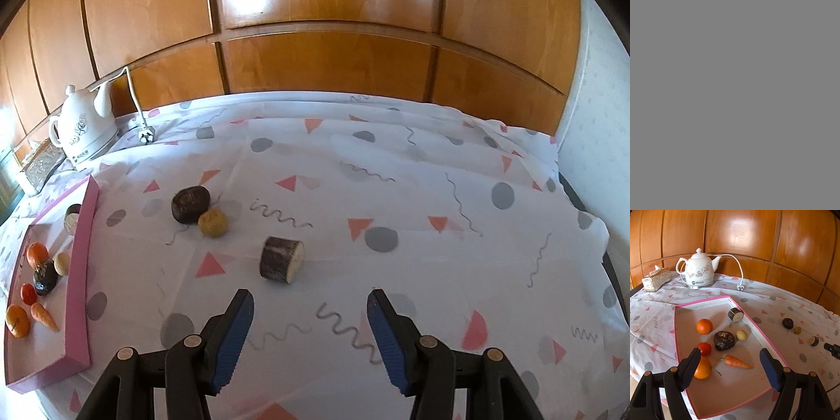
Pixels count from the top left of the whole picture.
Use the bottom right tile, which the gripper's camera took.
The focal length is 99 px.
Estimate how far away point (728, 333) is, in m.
0.21
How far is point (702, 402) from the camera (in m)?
0.12
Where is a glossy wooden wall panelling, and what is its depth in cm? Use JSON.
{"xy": [739, 239], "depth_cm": 36.9}
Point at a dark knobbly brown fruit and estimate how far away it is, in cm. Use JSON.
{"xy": [724, 340], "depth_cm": 19.9}
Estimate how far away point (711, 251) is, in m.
0.44
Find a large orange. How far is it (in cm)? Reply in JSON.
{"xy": [702, 367], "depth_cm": 14.1}
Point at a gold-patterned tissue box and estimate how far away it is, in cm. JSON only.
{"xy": [656, 279], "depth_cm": 39.7}
